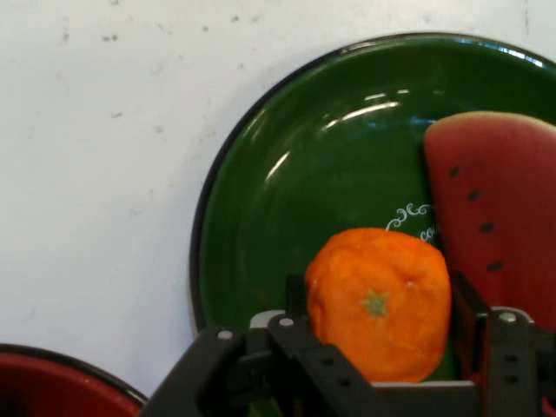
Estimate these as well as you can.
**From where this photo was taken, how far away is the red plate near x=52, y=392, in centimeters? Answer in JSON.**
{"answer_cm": 22.7}

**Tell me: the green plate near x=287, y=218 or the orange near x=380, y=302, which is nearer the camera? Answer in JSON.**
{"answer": "orange"}

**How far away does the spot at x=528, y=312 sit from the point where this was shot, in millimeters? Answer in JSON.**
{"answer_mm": 223}

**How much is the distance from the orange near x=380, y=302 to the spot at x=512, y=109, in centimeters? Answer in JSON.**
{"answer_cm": 16.6}

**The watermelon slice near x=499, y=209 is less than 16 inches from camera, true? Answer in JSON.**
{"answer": true}

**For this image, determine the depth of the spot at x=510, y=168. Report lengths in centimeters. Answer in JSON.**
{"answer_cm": 23.9}

